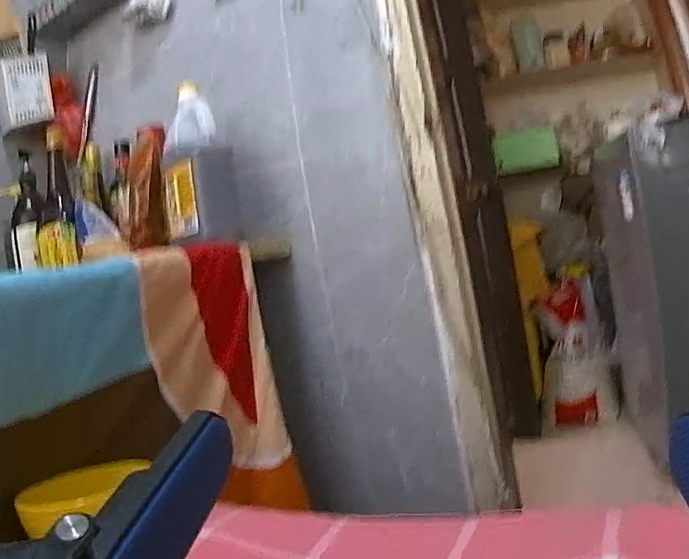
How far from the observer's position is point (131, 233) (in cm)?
72.0

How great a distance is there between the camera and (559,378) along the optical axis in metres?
1.507

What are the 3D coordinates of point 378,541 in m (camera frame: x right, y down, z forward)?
(0.018, 0.198, 0.350)

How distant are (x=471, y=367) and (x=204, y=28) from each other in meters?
0.742

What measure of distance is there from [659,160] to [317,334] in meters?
0.758

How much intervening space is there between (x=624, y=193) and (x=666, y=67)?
102.1cm

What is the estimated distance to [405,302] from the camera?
73.7 centimetres

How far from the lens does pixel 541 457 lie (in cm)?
136.0

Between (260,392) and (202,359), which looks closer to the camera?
(202,359)

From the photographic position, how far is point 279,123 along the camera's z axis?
0.780m

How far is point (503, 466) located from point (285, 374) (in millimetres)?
389

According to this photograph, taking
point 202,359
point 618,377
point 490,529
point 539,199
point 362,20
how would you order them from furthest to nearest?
point 539,199 > point 618,377 > point 362,20 > point 202,359 > point 490,529

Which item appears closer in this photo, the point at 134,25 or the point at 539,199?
the point at 134,25

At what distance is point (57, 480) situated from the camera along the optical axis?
0.402 metres

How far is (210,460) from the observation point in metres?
0.103

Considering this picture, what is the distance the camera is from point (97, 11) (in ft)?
2.978

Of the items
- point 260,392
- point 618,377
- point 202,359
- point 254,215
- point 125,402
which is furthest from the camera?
point 618,377

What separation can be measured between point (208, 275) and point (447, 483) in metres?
0.483

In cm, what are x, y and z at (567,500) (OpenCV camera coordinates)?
(53.6, 56.2, 109.4)

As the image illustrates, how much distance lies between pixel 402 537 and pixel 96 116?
38.95 inches

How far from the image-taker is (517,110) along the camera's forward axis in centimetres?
186.1

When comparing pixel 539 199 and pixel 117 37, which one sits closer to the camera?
pixel 117 37

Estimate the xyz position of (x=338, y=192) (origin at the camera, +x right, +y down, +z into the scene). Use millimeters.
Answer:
(-10, -130, 754)
